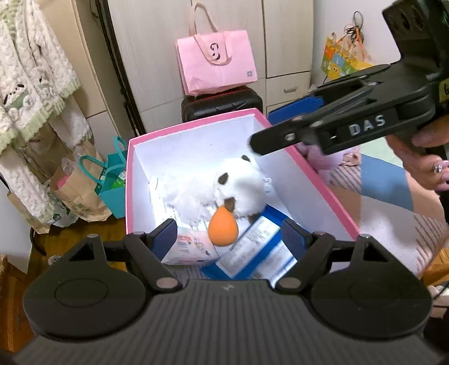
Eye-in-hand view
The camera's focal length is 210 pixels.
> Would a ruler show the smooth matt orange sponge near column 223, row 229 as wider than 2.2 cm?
yes
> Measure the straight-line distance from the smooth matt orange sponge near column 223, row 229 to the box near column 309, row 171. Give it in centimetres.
about 12.7 cm
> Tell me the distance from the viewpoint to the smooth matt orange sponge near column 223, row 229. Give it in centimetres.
about 26.0 cm
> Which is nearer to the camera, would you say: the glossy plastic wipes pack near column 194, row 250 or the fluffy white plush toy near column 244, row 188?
the glossy plastic wipes pack
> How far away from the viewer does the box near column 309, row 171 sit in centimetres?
about 22.8 cm
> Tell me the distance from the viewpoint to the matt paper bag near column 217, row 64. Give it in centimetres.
about 81.4 cm
